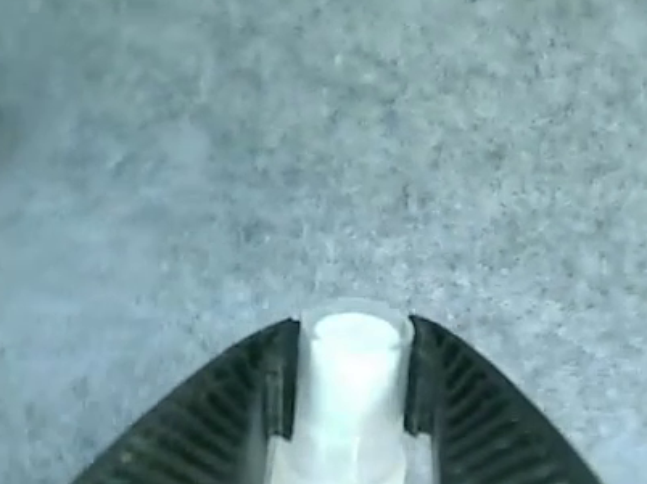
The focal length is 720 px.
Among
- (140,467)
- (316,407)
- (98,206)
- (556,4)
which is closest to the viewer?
(140,467)

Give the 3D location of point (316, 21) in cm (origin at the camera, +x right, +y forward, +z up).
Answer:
(-0.2, 16.6, 5.1)

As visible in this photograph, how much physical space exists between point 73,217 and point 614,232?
0.424 ft

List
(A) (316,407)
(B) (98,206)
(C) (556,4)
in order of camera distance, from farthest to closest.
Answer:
1. (B) (98,206)
2. (C) (556,4)
3. (A) (316,407)

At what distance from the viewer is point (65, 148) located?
0.180 meters

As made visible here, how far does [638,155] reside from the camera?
0.527 ft

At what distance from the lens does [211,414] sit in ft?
0.338

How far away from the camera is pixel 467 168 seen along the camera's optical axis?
167 millimetres

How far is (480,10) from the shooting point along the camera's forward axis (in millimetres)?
161

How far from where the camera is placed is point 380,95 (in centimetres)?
16.7

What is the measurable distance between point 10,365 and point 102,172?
0.179 feet

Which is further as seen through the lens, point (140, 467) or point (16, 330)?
point (16, 330)

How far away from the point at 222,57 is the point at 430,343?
8.8 centimetres

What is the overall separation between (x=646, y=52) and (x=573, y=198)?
3.7 cm

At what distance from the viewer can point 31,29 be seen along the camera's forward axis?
176 millimetres

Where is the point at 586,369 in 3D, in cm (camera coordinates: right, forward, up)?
(6.3, 17.0, -3.0)

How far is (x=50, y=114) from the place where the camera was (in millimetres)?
179

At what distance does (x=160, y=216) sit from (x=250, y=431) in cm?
8.9

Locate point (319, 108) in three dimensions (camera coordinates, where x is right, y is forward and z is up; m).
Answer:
(-0.001, 0.169, 0.031)

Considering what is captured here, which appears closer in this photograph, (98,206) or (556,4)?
(556,4)

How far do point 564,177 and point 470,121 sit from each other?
25mm

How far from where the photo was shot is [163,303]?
18.2cm

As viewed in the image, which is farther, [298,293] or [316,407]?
[298,293]
